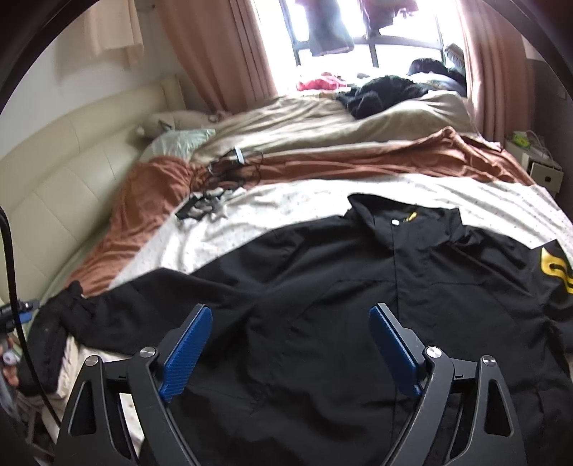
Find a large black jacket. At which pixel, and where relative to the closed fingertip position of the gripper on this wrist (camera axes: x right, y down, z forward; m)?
(322, 287), offset (0.045, 0.018, 0.166)

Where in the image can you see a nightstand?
[537, 169]

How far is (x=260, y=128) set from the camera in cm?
94.5

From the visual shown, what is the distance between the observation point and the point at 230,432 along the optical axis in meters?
0.164

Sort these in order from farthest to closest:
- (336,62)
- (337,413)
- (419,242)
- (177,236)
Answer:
1. (336,62)
2. (177,236)
3. (419,242)
4. (337,413)

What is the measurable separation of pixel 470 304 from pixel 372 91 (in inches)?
37.57

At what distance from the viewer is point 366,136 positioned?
0.651 metres

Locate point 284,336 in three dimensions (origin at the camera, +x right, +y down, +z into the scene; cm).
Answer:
(-0.5, 10.7, 24.9)

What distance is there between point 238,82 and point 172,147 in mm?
684

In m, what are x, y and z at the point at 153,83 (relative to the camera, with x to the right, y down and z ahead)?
(-0.913, -1.102, 0.964)

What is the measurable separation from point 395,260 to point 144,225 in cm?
74.7

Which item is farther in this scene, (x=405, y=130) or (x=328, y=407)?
(x=405, y=130)

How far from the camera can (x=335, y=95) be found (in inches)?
41.94

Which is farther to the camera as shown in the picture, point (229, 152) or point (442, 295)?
point (229, 152)

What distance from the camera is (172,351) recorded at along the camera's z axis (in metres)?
0.071

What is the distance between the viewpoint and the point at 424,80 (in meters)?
0.939

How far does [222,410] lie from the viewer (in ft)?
0.607

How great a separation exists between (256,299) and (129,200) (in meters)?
0.746

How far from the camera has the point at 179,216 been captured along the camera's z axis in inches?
23.50
